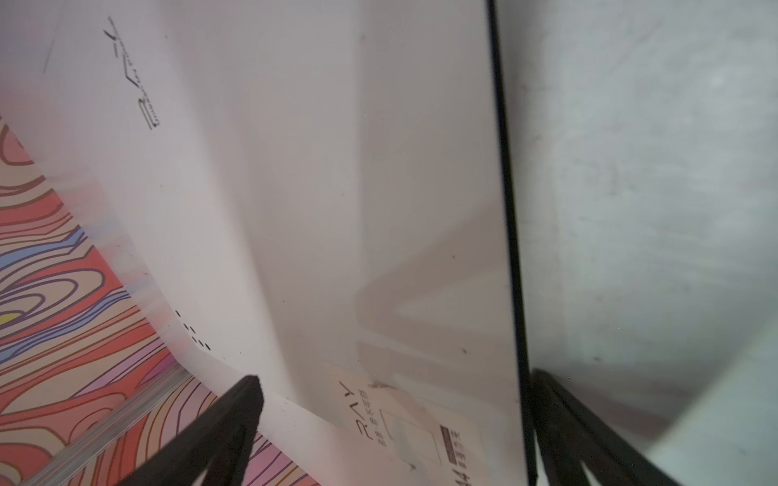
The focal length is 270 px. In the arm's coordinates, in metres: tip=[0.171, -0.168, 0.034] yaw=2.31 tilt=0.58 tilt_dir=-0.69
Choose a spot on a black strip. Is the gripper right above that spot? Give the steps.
Black strip: pixel (520, 328)
Spot straight below the gripper: (420, 343)
Gap right in the image ≈ 0.032 m
Gap up in the image ≈ 0.025 m
Image right, in the arm's axes = (cos(yaw), sin(yaw)) = (cos(2.31), sin(2.31)) = (-0.674, 0.739)
Image up, in the arm's axes = (-sin(yaw), cos(yaw)) = (-0.739, -0.674)
Move = gap right × image right + gap up × image up = 0.032 × (-0.674, 0.739) + 0.025 × (-0.739, -0.674) = (-0.040, 0.007) m
Target = tip + move = (0.171, -0.168) + (-0.040, 0.007) = (0.131, -0.161) m
Length of the move = √((-0.040)² + 0.007²) = 0.041 m
Lined up (within 0.02 m)? 0.041 ≥ 0.02, so no
